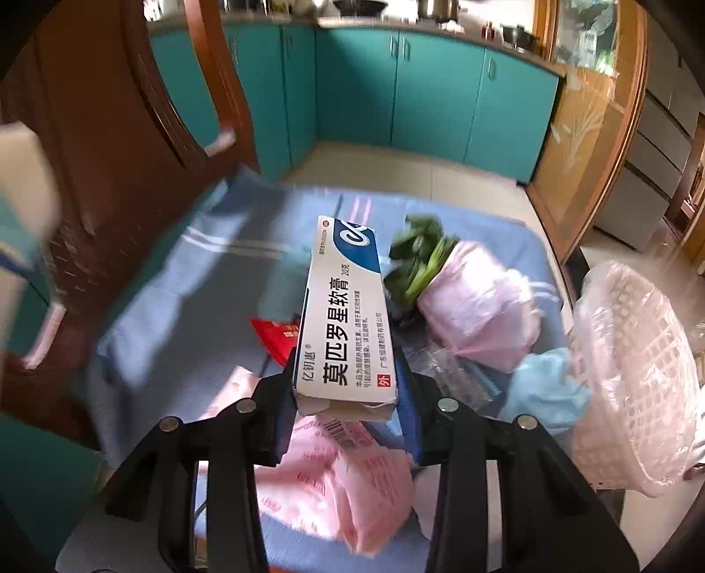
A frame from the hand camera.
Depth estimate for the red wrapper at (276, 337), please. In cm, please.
18.3 cm
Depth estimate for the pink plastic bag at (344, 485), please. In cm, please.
10.5 cm
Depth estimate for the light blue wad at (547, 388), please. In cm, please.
12.0 cm
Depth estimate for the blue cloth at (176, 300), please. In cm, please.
23.8 cm
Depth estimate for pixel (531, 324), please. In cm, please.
13.7 cm
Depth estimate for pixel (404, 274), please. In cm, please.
18.7 cm
